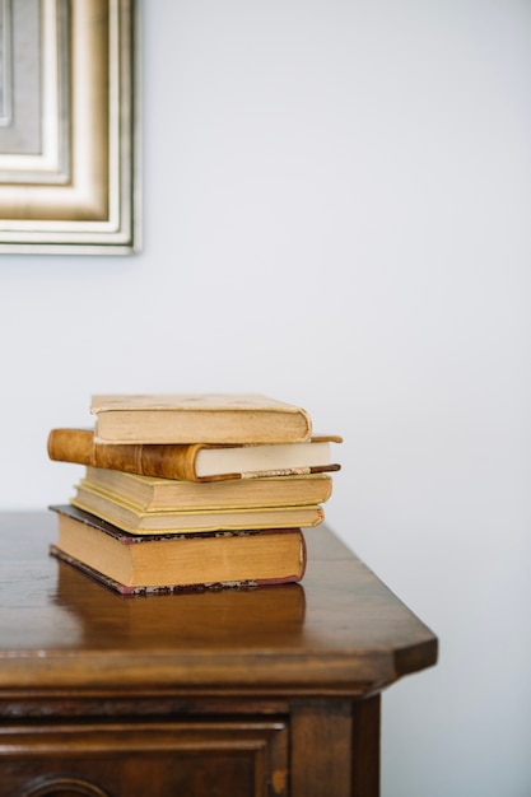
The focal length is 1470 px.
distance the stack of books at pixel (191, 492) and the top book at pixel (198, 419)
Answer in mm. Estimated: 50 mm.
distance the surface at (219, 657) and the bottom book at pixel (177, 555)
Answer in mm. Estimated: 133 mm.
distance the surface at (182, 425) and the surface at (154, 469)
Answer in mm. Estimated: 37 mm.
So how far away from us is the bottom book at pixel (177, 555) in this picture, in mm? About 961 mm.
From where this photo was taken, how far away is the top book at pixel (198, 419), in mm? That's 946 mm.
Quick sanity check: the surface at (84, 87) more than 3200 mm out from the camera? no
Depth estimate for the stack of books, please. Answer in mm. Approximately 961 mm.
